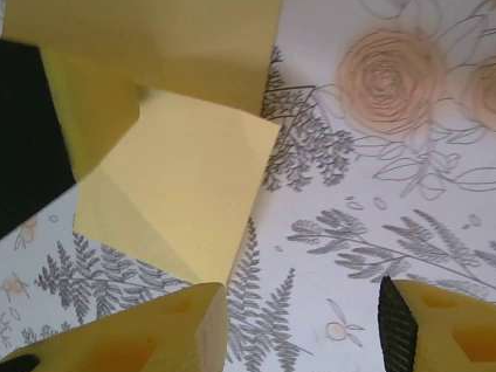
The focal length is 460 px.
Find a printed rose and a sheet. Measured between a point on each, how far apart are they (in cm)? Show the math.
Printed rose: at (392, 71), depth ≈ 17.1 cm
Sheet: at (469, 83), depth ≈ 16.1 cm
Gap across the image ≈ 2.6 cm
Depth gap = 17.1 - 16.1 = 1.0 cm
Distance = √(gap across the image² + depth gap²) = √(2.6² + 1.0²) = 2.8 cm
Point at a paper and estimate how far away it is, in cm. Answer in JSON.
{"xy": [169, 198], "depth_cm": 18.3}
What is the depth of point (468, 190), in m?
0.164
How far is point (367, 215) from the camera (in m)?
0.179
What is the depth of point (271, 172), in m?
0.193
